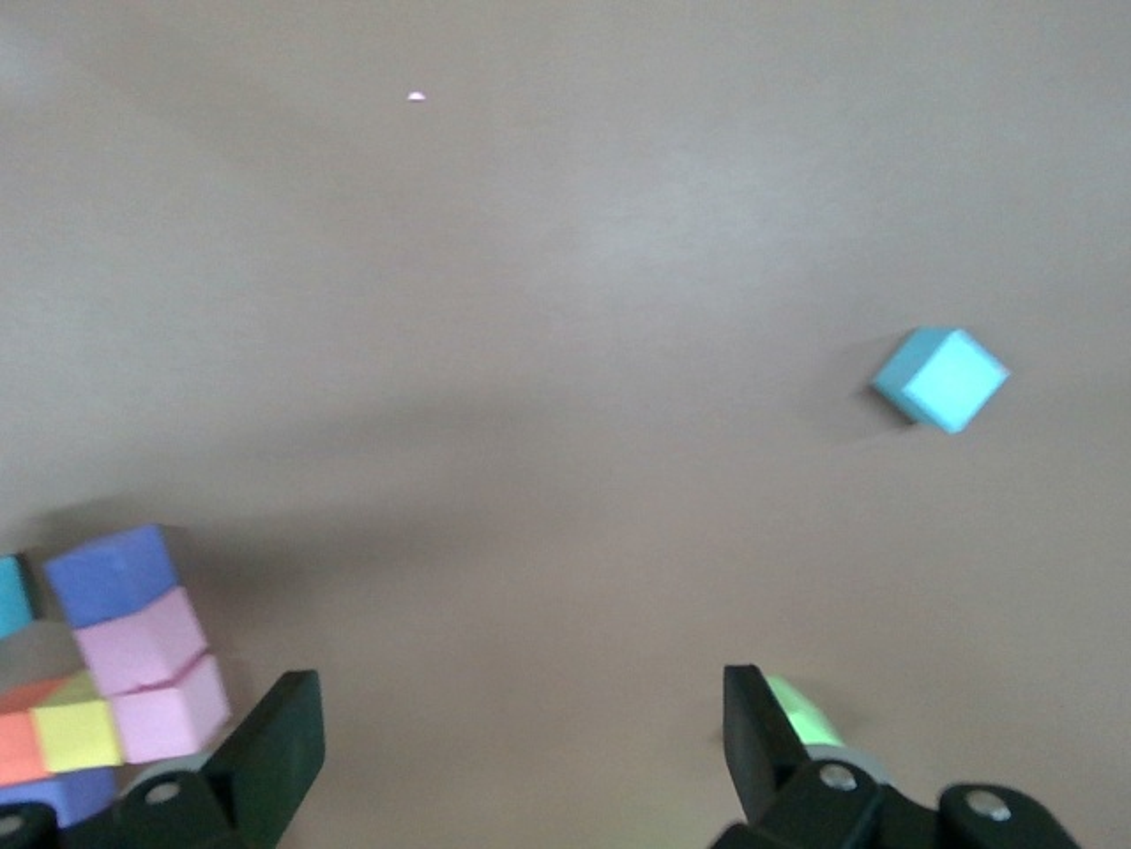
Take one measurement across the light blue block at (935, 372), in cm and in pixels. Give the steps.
True span ≈ 7.8 cm
Edge pixels: (903, 345), (978, 409)
Apparent span = √((978 - 903)² + (409 - 345)²) = 99 px
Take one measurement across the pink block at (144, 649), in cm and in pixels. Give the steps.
True span ≈ 6.3 cm
Edge pixels: (130, 615), (159, 683)
Apparent span = √((159 - 130)² + (683 - 615)²) = 74 px
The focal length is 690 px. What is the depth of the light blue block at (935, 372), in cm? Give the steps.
Depth = focal length · true span / apparent span = 690 · 7.8 / 99 = 54.4 cm
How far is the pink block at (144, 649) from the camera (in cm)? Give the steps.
Depth = focal length · true span / apparent span = 690 · 6.3 / 74 = 58.7 cm
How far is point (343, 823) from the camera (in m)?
0.656
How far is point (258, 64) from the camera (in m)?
0.535
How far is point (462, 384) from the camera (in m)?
0.584
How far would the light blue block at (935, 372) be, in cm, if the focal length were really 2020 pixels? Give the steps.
Depth = focal length · true span / apparent span = 2020 · 7.8 / 99 = 159.2 cm
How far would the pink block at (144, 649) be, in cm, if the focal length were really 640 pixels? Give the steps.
Depth = focal length · true span / apparent span = 640 · 6.3 / 74 = 54.5 cm
